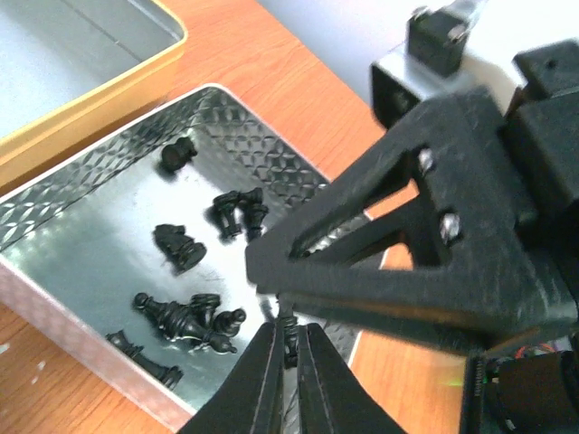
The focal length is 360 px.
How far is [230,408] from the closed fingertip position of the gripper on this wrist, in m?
0.040

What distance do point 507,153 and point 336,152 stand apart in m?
0.279

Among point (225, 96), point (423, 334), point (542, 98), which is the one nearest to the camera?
point (542, 98)

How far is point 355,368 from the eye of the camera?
247mm

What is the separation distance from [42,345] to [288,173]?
7.12 inches

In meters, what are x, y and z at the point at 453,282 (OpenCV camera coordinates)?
(0.039, 0.015, 0.083)

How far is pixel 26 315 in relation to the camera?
15.8 cm

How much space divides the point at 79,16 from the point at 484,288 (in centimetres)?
32.5

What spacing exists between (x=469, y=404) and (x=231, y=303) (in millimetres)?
213

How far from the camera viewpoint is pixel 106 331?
177 millimetres

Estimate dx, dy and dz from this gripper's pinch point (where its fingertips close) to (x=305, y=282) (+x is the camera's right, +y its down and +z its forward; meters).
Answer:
(0.004, -0.016, 0.010)

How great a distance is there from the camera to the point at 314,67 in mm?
429

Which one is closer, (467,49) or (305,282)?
(305,282)

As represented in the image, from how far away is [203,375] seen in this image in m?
0.190

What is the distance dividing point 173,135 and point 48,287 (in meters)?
0.131

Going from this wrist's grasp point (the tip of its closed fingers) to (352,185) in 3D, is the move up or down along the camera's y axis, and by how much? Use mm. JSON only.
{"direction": "up", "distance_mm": 45}

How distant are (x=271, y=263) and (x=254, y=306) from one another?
123 mm

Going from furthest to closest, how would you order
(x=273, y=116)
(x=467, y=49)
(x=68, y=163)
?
(x=273, y=116) > (x=68, y=163) > (x=467, y=49)

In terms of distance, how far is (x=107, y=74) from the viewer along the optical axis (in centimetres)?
25.7

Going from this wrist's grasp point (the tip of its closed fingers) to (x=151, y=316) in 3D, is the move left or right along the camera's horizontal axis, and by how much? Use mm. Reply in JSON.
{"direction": "left", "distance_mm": 74}

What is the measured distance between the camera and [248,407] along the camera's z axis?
2.24 inches

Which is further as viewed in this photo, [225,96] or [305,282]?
[225,96]

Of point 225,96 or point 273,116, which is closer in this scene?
point 225,96

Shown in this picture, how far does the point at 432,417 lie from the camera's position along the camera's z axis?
26.0cm

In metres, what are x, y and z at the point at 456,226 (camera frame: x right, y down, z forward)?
(0.042, 0.002, 0.088)

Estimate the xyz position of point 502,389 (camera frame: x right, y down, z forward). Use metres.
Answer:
(0.173, 0.137, 0.280)

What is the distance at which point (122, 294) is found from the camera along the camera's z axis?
190mm
